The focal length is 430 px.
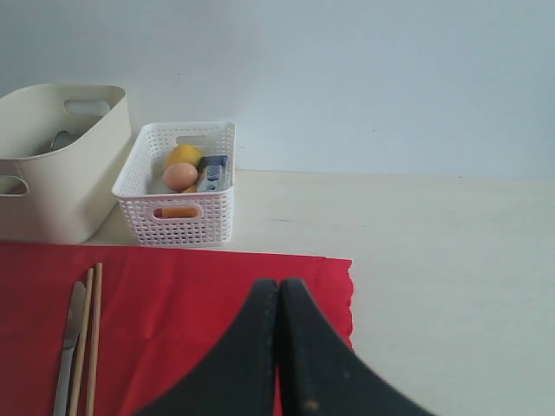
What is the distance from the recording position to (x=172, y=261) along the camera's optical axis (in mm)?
520

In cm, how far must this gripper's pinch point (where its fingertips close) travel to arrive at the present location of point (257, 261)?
39.9

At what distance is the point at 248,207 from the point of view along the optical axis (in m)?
0.64

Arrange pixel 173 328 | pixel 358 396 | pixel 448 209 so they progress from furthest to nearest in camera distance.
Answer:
pixel 448 209 > pixel 173 328 > pixel 358 396

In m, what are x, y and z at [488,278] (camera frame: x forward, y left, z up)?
(0.509, -0.252, -0.103)

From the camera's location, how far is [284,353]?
9.6 centimetres

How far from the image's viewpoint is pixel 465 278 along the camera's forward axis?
509mm

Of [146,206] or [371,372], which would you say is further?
[146,206]

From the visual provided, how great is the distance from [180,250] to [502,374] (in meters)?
0.37

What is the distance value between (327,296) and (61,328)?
28.4 cm

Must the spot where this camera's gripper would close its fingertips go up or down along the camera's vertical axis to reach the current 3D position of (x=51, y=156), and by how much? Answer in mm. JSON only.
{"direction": "up", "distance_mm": 73}

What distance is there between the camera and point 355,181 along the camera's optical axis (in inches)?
27.32

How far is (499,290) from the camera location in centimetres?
49.3

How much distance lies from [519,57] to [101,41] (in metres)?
0.59

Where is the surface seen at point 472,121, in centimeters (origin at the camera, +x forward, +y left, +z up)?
(64.6, -29.5, 10.4)

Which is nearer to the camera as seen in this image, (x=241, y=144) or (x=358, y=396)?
(x=358, y=396)

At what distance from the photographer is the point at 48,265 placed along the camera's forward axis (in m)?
0.52

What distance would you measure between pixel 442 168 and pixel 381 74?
0.19m

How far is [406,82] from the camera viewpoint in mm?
623

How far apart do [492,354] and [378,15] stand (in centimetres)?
43.1

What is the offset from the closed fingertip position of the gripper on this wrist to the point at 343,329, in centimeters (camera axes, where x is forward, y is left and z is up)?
(32.5, -6.9, -11.0)

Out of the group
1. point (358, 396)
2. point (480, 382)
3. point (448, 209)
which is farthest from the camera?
point (448, 209)

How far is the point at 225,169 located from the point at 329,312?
272 millimetres

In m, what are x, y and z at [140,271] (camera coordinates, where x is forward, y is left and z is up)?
(0.511, 0.161, -0.096)

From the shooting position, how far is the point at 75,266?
52.1 cm

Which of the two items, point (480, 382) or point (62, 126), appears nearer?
point (480, 382)

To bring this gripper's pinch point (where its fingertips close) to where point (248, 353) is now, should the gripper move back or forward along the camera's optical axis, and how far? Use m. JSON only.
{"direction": "back", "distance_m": 0.041}
